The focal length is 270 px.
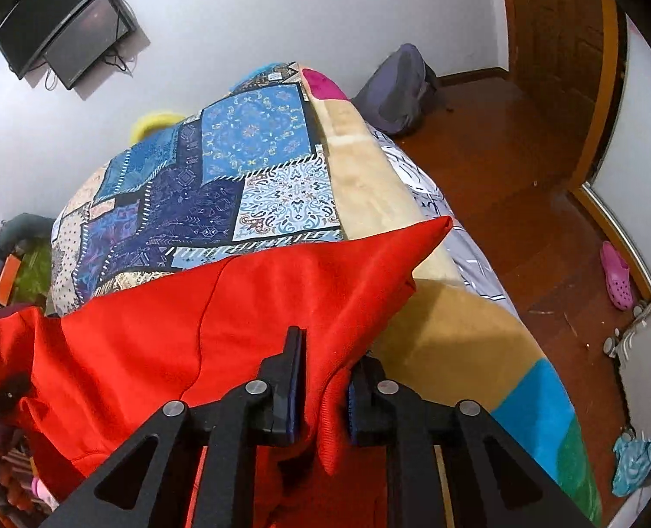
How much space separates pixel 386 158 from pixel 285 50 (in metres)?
0.95

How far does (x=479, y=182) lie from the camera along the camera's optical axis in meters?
0.84

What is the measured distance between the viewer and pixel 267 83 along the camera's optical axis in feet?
1.38

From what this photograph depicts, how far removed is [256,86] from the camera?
0.42 metres

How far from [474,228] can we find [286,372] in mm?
853

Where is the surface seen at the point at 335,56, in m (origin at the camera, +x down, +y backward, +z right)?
(-0.966, -0.965, 0.055)

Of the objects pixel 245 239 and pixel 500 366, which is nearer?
pixel 500 366

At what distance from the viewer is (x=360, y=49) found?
959 mm

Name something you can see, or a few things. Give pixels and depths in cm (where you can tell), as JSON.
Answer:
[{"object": "pink shoe", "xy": [616, 279]}, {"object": "red garment", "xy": [221, 322]}, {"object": "patchwork blue quilt", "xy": [247, 166], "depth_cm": 38.2}, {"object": "grey bag", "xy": [399, 92], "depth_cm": 91.6}]

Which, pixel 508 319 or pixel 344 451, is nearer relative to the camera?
pixel 344 451

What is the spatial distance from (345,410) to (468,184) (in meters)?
0.99

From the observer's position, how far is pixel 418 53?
31.14 inches

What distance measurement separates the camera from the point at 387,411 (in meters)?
0.07

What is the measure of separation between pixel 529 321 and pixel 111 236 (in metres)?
0.99

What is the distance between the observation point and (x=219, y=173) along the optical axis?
387 millimetres

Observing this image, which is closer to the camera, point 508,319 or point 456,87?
point 508,319

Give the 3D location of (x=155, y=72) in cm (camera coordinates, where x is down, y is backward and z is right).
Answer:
(-82.4, -73.6, -70.9)

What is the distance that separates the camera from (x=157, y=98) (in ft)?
2.75
